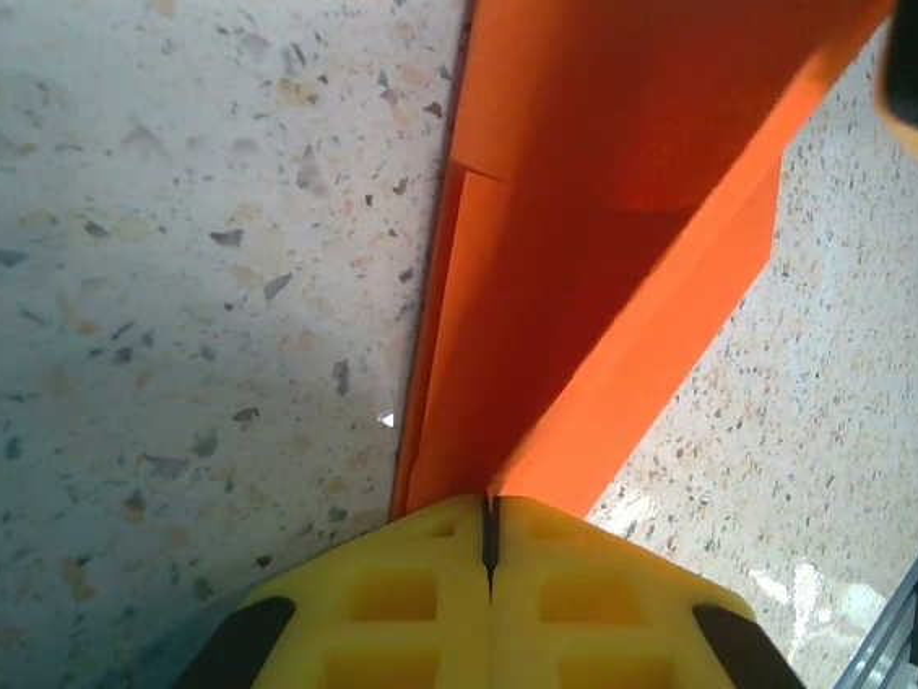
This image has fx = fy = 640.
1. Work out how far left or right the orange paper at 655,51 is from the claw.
right: 1.9 centimeters
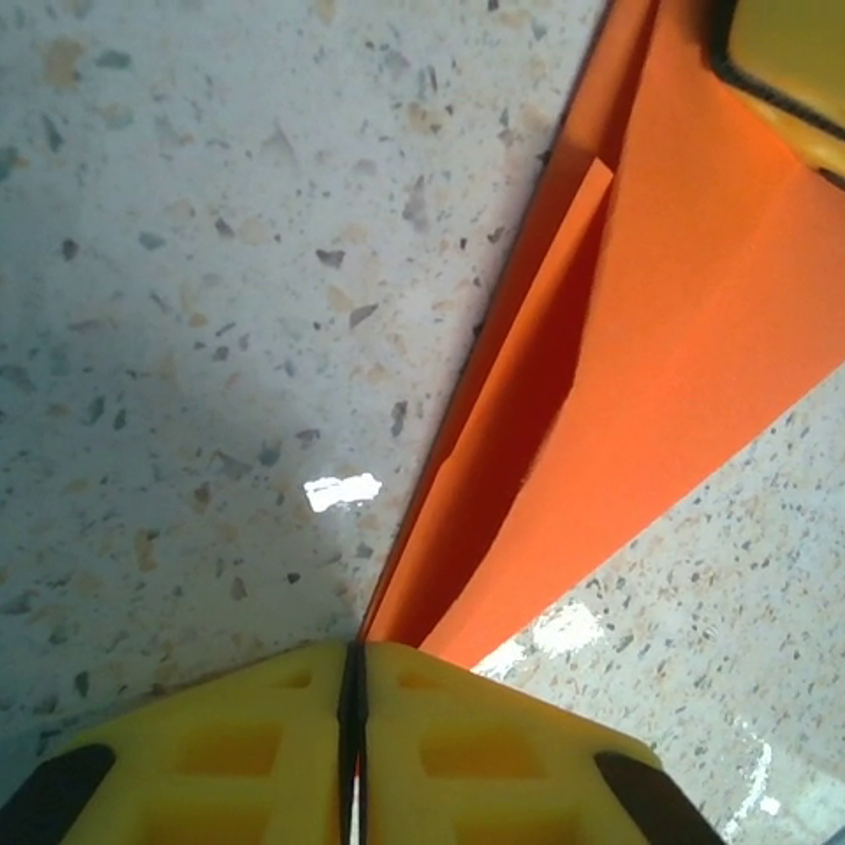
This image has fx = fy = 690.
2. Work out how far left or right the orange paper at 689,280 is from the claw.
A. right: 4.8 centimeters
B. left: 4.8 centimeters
A
